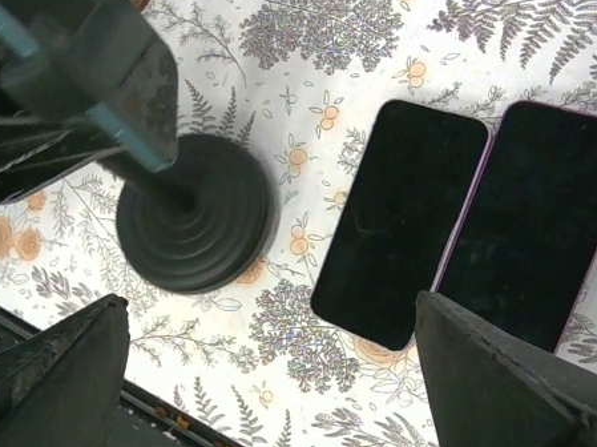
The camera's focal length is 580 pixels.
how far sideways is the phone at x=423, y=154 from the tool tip Right 0.090 meters.
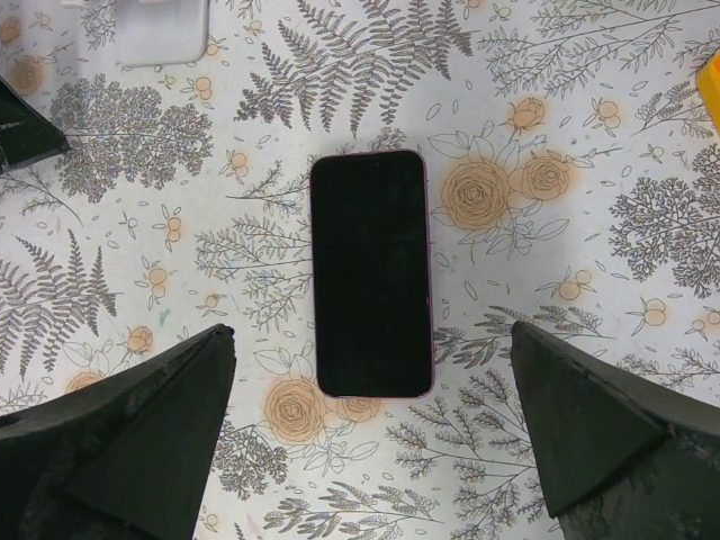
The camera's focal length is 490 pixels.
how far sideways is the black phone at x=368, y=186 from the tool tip Left 0.003 meters.
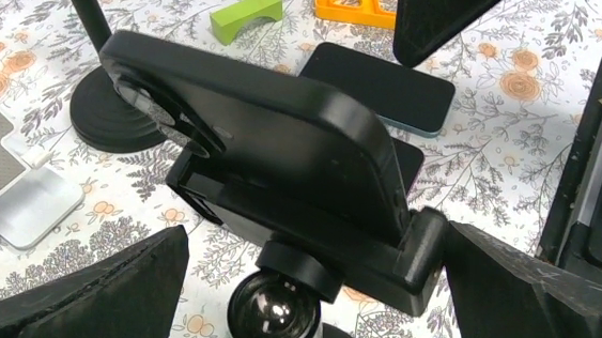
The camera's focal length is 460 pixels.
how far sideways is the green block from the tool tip Left 0.059 meters.
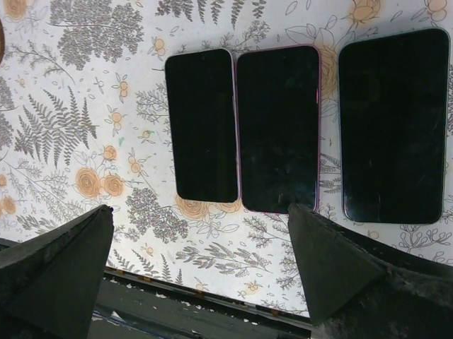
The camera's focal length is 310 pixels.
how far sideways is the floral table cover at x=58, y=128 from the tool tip Left 0.182 meters.
